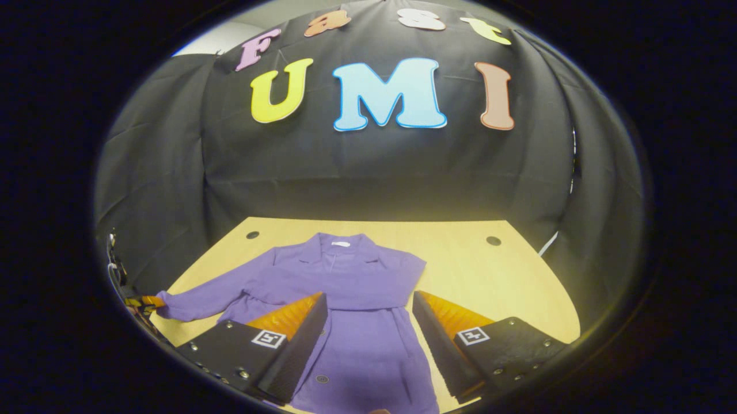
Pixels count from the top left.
| the spot at x=246, y=241 distance from lens | 543 millimeters |
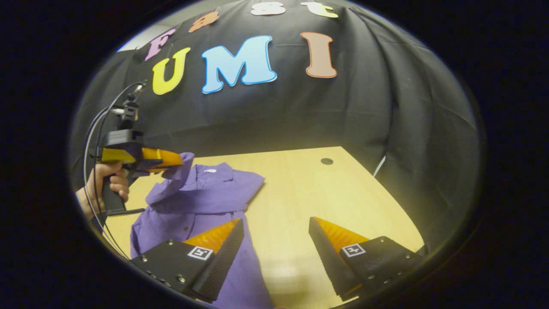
| the spot at x=160, y=176 distance from lens | 506 millimeters |
